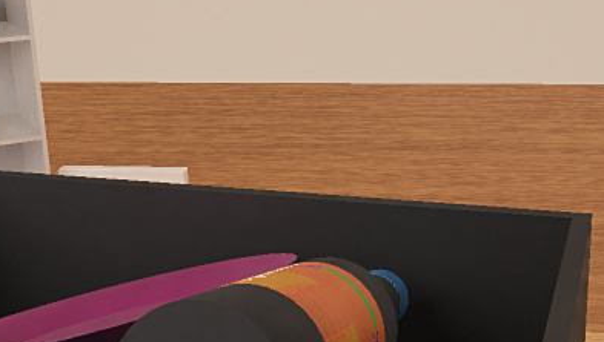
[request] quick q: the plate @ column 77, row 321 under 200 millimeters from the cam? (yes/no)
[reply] no
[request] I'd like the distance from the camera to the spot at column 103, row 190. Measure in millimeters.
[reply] It's 585 millimeters away.
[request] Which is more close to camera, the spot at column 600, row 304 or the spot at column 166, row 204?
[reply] Pretty sure it's the spot at column 166, row 204.
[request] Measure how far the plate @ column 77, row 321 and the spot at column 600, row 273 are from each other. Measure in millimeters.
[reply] Roughly 2261 millimeters.
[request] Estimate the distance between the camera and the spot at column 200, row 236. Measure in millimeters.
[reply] The spot at column 200, row 236 sits about 572 millimeters away.
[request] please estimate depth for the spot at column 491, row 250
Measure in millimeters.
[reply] Looks like 515 millimeters.
